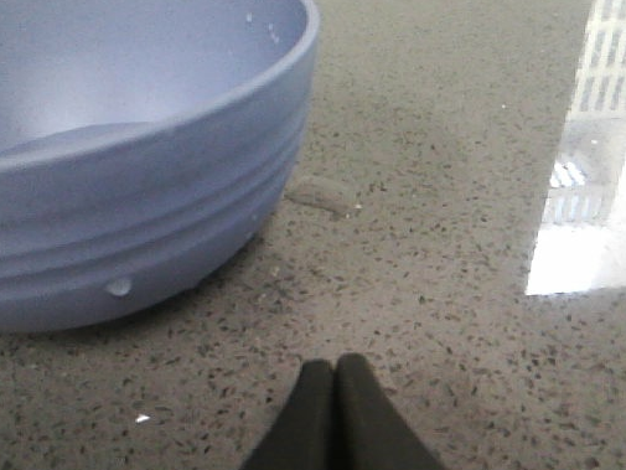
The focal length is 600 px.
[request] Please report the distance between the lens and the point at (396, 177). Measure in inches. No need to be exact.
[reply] Roughly 9 inches
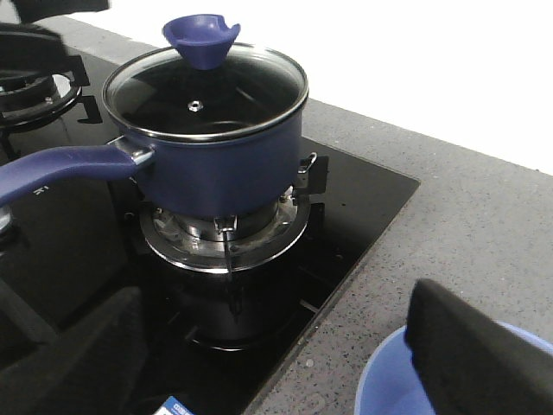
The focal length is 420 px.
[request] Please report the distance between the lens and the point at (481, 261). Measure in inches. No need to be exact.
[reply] Roughly 16 inches
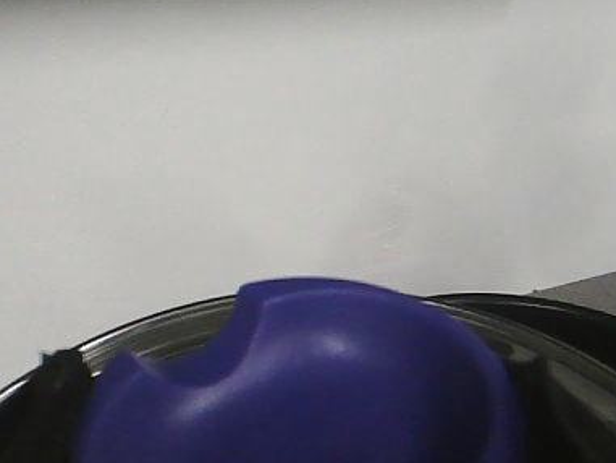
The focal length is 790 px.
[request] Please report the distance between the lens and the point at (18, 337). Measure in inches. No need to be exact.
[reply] Roughly 19 inches
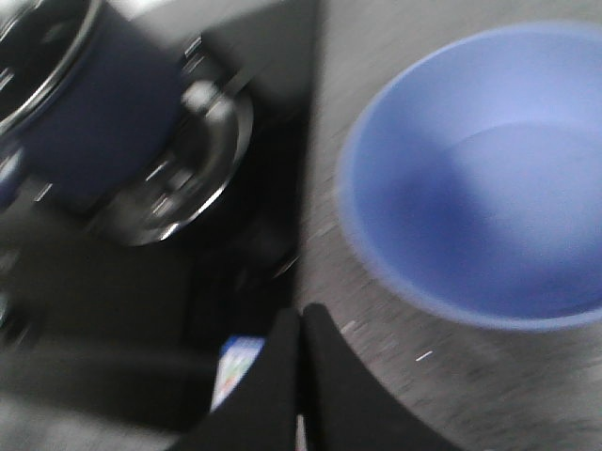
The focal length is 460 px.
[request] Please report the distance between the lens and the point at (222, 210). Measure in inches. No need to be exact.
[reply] Roughly 14 inches
